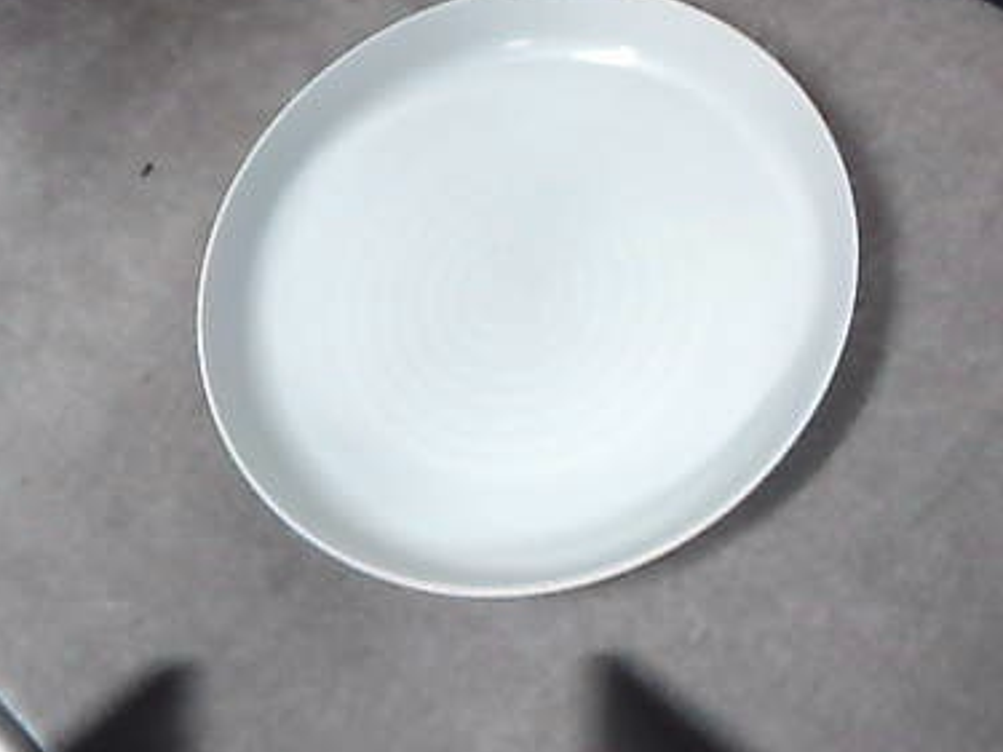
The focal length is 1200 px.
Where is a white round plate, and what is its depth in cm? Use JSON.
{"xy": [528, 290], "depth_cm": 34.8}
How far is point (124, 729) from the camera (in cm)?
10.3
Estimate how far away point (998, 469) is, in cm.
29.8
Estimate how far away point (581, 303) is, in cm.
34.1
